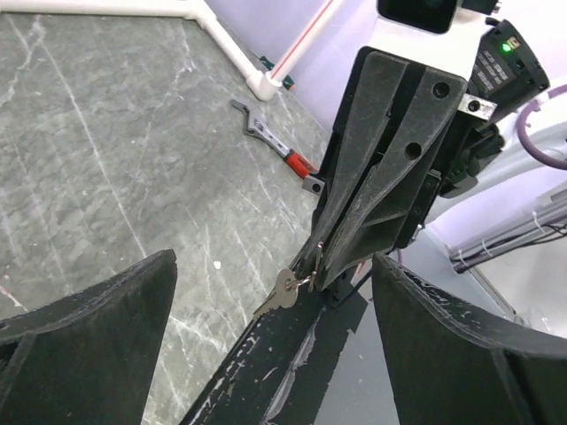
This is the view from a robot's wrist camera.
How far is the key at (284, 290) from me, looking through this camera? Roughly is fine. Don't use digits.
Answer:
eighteen centimetres
How far into the scene is the spot at pixel (347, 314), counting from the camera? Roughly is fine. Don't use digits.
Answer:
fifty-four centimetres
Is the spot at pixel (236, 63) nearer to the point the photo was taken from than the spot at pixel (170, 325)?
Answer:
no
Need to know how much deeper the spot at pixel (27, 34) is than the spot at pixel (447, 332). Roughly is fine. Don't use digits.
Answer:
thirty-eight centimetres
Is the separation between the spot at pixel (340, 348) and the camera under 20 centimetres?
Answer:
no
distance from camera to the spot at pixel (385, 275)? Roughly is fine. Don't use digits.
Answer:
twelve centimetres
